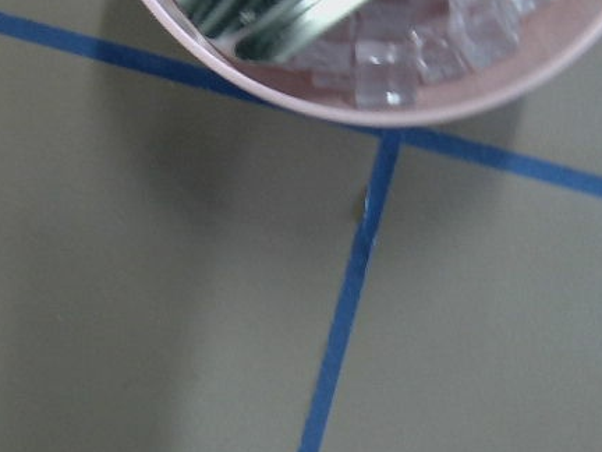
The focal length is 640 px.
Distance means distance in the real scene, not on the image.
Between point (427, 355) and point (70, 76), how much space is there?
0.23m

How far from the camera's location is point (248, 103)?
0.33m

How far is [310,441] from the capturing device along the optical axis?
12.77 inches

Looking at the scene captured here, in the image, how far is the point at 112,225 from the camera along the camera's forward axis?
32.1 centimetres

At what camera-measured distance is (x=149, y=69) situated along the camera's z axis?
326mm

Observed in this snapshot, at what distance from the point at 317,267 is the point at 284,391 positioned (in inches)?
2.53

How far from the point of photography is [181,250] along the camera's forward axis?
323 mm

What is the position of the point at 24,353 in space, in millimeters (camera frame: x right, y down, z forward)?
(-138, 64, 314)

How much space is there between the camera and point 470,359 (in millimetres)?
333

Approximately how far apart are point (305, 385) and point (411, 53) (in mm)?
168

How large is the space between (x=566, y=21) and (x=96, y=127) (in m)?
0.22

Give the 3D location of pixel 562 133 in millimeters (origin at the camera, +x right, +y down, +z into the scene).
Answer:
(132, -47, 335)

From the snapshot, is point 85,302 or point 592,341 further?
point 592,341

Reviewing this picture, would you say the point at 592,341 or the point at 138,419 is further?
the point at 592,341

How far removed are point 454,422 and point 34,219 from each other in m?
0.24

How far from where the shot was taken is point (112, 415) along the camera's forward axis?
317mm

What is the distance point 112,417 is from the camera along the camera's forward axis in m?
0.32

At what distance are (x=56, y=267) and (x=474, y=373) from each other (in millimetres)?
218

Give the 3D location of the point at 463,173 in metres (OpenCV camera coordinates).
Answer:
(0.082, -0.027, 0.333)

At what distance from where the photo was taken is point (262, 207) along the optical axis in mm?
327
